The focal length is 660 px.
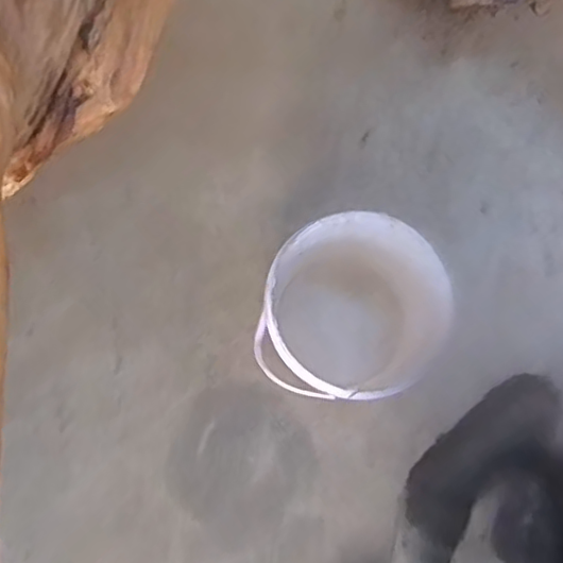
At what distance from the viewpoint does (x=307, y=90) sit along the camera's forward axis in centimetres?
74.3

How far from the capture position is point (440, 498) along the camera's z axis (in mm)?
244

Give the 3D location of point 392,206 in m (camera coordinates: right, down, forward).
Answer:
(0.123, -0.084, 0.741)

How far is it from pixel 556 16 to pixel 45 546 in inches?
32.75

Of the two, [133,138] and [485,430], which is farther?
[133,138]

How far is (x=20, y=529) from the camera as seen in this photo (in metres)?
0.646

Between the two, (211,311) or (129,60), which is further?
(211,311)

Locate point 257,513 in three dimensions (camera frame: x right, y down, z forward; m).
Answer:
(-0.024, 0.230, 0.671)

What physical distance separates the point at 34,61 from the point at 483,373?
53.9 cm

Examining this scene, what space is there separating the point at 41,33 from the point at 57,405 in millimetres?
456

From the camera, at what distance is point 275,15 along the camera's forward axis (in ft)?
2.452

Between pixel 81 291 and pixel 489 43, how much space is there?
560 mm

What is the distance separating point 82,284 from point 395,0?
49.3cm

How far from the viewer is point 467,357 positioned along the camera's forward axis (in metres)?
0.699

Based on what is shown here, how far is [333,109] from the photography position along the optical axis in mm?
748

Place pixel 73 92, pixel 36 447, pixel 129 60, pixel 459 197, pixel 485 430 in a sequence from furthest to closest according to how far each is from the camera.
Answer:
1. pixel 459 197
2. pixel 36 447
3. pixel 129 60
4. pixel 73 92
5. pixel 485 430

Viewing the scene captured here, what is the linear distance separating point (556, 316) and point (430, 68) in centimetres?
31.7

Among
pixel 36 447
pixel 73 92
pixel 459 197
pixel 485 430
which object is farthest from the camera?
pixel 459 197

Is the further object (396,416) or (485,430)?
(396,416)

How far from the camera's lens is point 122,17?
413mm

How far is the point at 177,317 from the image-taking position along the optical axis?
0.704 m

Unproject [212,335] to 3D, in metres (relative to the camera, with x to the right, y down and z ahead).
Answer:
(-0.073, 0.056, 0.702)

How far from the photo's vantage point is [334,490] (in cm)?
67.7
